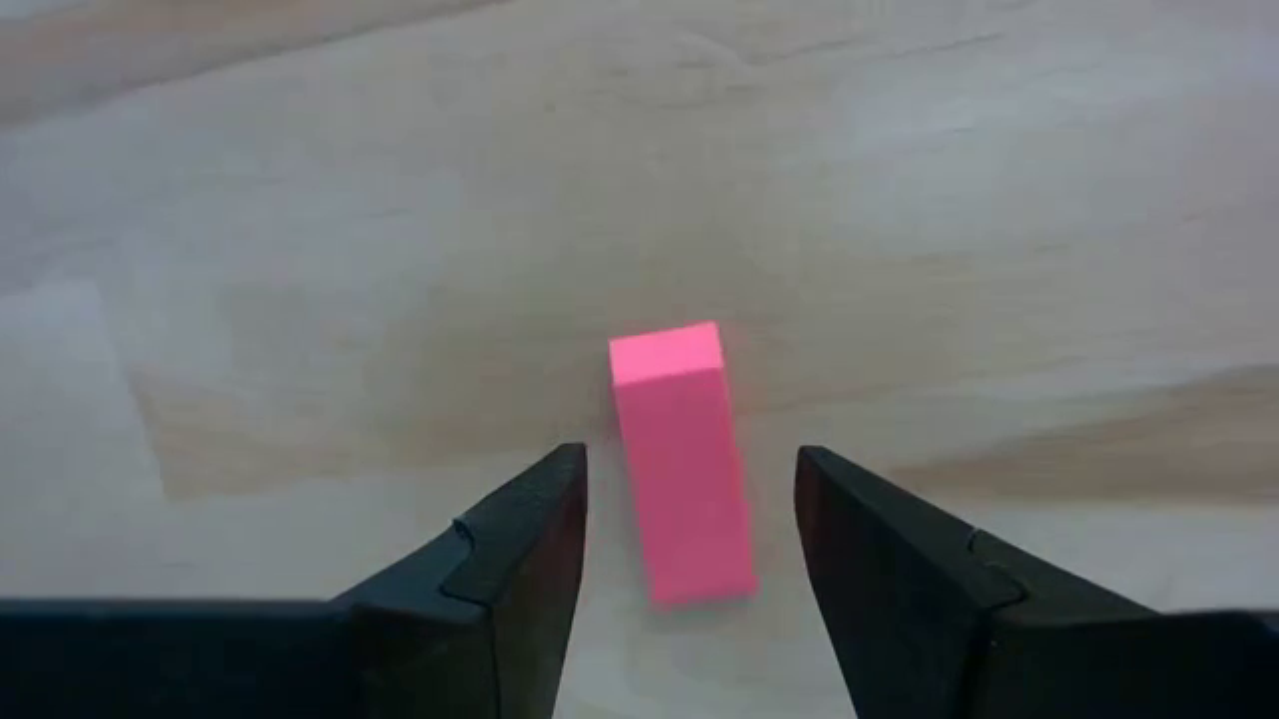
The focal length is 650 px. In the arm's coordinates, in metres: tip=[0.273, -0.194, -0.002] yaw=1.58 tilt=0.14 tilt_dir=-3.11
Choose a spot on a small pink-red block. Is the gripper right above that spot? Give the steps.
Small pink-red block: at (670, 428)
Spot straight below the gripper: (702, 468)
Offset right in the picture ≈ -0.006 m
Offset up in the picture ≈ 0.007 m
Picture right, in the arm's axes = (cos(yaw), sin(yaw)) = (cos(1.58), sin(1.58)) = (-0.009, 1.000)
Picture up, in the arm's axes = (-sin(yaw), cos(yaw)) = (-1.000, -0.009)
Move = offset right × picture right + offset up × picture up = -0.006 × (-0.009, 1.000) + 0.007 × (-1.000, -0.009) = (-0.007, -0.006) m
New position = tip + move = (0.273, -0.194) + (-0.007, -0.006) = (0.266, -0.200) m
Length of the move = √((-0.007)² + (-0.006)²) = 0.009 m
Lined up (within 0.02 m)? 0.009 < 0.02, so yes
